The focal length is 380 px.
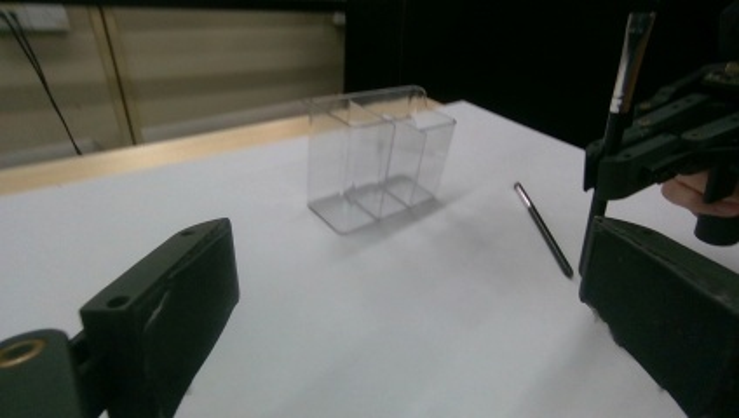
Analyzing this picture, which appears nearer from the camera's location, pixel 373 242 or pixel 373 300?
pixel 373 300

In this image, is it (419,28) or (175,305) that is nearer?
(175,305)

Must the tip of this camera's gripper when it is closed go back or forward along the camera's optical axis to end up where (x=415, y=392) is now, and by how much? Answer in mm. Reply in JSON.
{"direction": "forward", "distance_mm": 103}

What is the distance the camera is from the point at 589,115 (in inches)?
37.49

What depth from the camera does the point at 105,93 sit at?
122.1 centimetres

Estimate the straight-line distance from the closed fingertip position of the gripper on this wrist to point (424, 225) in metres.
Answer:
0.245

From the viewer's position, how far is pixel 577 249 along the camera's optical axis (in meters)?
0.354

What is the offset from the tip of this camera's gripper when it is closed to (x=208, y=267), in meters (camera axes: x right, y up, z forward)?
(-0.042, -0.004, -0.039)

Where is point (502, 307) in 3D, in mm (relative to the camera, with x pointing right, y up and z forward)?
(99, -73, 281)

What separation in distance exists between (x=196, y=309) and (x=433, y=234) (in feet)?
0.952

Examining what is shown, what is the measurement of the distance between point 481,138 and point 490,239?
24.7 centimetres

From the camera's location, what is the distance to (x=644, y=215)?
16.53 inches

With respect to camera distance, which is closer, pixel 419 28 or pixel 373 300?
pixel 373 300

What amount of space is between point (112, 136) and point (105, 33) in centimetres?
33.1

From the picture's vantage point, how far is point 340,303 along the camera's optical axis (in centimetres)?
26.5

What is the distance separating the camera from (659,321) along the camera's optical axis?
6.9 centimetres

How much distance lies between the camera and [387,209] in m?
0.351

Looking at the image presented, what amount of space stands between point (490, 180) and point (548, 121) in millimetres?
730

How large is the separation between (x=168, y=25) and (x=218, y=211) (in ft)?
4.048

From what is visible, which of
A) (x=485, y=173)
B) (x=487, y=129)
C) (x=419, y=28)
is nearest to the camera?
(x=485, y=173)

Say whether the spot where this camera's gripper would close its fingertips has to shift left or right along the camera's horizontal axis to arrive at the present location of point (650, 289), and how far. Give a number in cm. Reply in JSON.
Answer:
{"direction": "right", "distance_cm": 4.4}

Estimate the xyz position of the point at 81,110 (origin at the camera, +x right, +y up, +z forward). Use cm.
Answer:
(-91.9, 31.5, 119.2)

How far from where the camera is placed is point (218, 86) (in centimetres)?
146.4

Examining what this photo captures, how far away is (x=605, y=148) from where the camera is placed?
0.597ft

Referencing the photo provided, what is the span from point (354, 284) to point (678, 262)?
0.753ft

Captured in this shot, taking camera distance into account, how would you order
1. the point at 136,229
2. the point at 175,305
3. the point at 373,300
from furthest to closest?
1. the point at 136,229
2. the point at 373,300
3. the point at 175,305

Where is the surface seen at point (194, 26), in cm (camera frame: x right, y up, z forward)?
(-61.3, 63.7, 130.9)
